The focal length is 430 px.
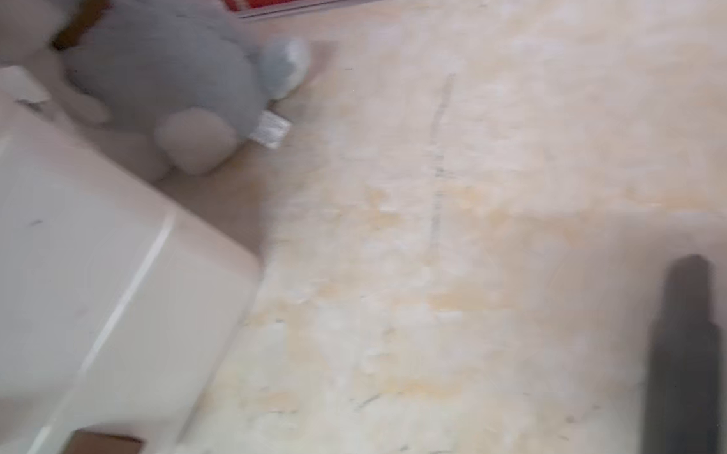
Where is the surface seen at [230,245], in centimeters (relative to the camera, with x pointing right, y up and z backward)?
(-8.7, -1.4, -32.8)

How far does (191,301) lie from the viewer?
29.8 centimetres

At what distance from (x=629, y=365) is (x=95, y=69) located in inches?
15.59

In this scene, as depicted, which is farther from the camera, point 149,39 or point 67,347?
point 149,39

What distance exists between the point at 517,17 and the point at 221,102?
0.817ft

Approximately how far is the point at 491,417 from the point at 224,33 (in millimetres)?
336

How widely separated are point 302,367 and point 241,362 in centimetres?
5.0

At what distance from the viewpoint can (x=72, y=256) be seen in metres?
0.24

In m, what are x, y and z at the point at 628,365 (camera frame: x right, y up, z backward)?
(0.137, -0.066, -0.193)

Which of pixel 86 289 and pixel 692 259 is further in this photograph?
pixel 86 289

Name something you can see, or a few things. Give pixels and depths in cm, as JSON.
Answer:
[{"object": "grey plush", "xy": [161, 68], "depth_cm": 37.0}]

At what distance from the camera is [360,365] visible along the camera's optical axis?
0.27 meters

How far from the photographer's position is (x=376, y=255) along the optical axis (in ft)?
1.00

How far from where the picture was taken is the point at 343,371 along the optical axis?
0.28 m

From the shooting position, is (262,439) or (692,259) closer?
(692,259)

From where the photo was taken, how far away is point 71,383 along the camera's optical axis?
0.25 meters

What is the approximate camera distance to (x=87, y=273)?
24.8 cm

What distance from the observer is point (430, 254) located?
0.935 feet
